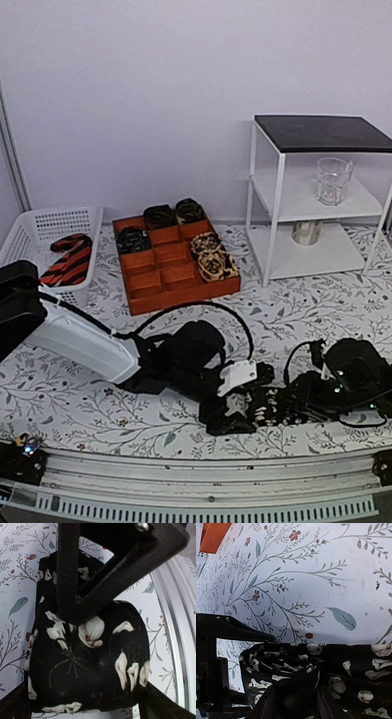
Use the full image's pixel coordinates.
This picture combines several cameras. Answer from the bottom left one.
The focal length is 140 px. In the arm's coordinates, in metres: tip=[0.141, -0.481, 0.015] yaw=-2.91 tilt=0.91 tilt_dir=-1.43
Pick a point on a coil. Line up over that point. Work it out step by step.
Coil: at (86, 662)
Where the gripper would land: (85, 689)
Error right in the image: about -0.002 m
Error up in the image: about 0.017 m
Image right, in the arm's axes = (cos(yaw), sin(yaw)) = (cos(-2.91), sin(-2.91)) = (-0.973, -0.230)
Image up, in the arm's axes = (-sin(yaw), cos(yaw)) = (0.230, -0.973)
Move = error right * image right + error up * image up = -0.002 * (-0.973, -0.230) + 0.017 * (0.230, -0.973) = (0.006, -0.016) m
Target = tip + move = (0.141, -0.481) + (0.006, -0.016) = (0.147, -0.497) m
Distance to move = sqrt(0.006^2 + (-0.016)^2) = 0.017 m
Lined up before moving (within 0.02 m)? 0.017 < 0.02, so yes
